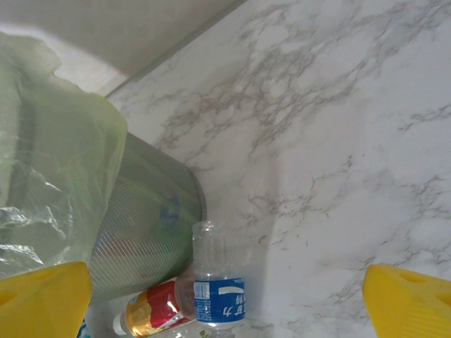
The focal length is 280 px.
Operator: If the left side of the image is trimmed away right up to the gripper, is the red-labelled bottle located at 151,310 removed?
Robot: yes
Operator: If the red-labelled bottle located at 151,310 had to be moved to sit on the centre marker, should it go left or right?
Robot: right
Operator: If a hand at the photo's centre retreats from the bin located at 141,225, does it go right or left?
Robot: right
